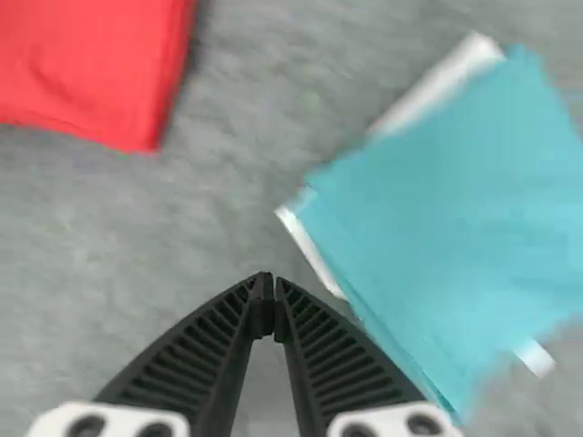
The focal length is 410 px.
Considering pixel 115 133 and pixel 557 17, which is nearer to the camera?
pixel 115 133

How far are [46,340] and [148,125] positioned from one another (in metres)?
0.149

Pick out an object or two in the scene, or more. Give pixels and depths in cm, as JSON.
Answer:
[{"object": "teal shirt", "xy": [455, 228], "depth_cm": 23.0}, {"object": "white shirt", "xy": [437, 82], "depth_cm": 27.1}]

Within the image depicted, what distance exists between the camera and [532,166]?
0.234 meters

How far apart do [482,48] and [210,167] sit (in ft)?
0.621

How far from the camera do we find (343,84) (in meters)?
0.272

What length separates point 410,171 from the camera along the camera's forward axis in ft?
0.749

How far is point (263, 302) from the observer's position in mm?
120

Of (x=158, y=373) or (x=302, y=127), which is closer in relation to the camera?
(x=158, y=373)

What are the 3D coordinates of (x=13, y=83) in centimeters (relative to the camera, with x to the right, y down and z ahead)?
(-15.8, -7.5, 22.5)

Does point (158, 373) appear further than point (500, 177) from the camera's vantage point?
No

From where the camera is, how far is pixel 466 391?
23.4cm

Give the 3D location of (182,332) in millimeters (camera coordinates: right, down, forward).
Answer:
(-29, 28, 101)

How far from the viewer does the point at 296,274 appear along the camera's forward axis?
0.275 metres

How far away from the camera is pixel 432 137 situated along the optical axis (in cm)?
22.9

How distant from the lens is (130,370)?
87 mm

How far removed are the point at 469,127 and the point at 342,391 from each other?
0.190 meters

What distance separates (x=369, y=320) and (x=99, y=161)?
0.188 metres
